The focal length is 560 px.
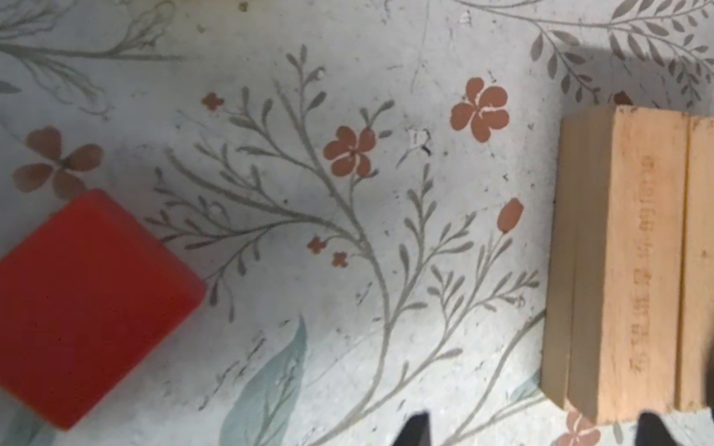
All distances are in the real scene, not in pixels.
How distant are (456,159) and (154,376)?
0.267 feet

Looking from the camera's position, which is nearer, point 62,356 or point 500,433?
point 62,356

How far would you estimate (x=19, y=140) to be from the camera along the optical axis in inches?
5.44

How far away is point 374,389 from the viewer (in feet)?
0.52

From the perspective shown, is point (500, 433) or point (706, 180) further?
point (500, 433)

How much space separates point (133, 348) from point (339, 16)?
0.258 feet

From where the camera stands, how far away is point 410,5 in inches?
5.69

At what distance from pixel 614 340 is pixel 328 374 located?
71 mm

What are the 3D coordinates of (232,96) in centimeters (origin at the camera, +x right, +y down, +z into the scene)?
(-2.7, -2.8, 14.2)

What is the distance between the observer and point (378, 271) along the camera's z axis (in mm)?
153

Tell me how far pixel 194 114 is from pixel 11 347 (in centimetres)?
5.0

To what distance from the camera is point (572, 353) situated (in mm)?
147

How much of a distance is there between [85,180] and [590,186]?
114 mm

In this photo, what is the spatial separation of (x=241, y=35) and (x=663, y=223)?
0.369 feet

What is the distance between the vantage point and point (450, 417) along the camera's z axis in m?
0.16

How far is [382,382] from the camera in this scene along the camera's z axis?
0.516 ft

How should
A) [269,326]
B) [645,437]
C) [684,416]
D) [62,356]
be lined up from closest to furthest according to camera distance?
[645,437], [62,356], [269,326], [684,416]

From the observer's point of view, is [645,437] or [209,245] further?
[209,245]

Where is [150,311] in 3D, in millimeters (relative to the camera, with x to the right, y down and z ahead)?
(-37, 15, 132)

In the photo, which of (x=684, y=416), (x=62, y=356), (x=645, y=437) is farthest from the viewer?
(x=684, y=416)

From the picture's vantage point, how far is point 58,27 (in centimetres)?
13.6

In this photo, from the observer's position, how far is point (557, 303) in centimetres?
15.6

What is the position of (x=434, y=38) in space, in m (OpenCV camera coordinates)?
(0.020, -0.045, 0.147)
